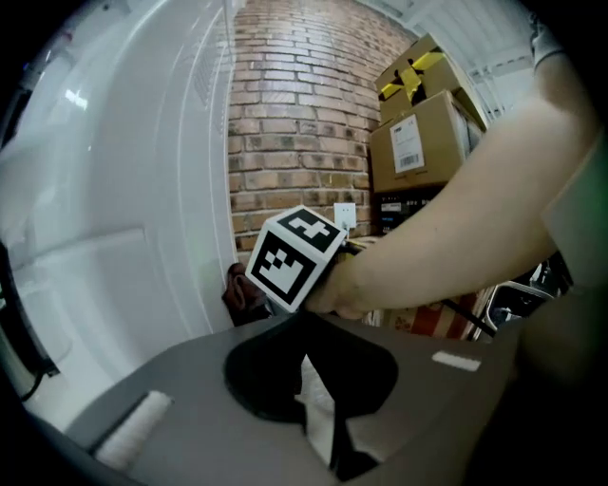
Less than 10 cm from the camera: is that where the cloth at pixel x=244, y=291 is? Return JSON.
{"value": false}
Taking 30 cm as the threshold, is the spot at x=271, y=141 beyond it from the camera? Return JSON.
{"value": true}
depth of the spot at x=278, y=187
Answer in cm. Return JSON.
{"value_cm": 42.8}
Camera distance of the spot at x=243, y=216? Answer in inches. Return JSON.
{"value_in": 16.5}
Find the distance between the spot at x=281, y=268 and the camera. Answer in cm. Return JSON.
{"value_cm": 12.6}
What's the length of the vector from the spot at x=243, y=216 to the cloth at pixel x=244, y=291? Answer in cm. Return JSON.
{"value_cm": 27.7}
